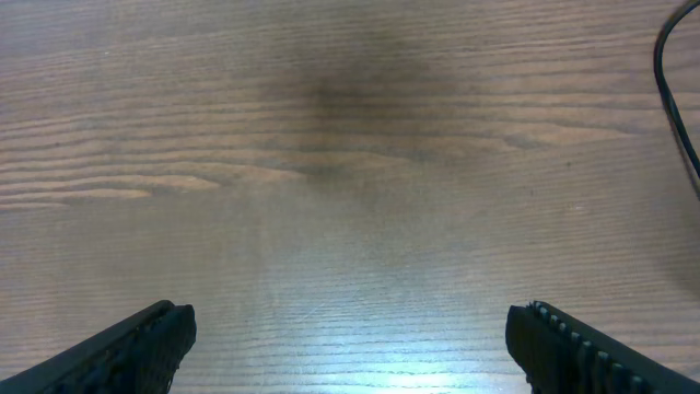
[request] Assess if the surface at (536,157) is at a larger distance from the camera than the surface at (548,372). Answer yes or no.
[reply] Yes.
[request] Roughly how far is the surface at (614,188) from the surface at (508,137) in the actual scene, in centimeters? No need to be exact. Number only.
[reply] 9
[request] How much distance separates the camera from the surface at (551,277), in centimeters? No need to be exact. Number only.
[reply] 28
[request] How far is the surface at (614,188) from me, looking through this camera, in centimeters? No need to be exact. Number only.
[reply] 28
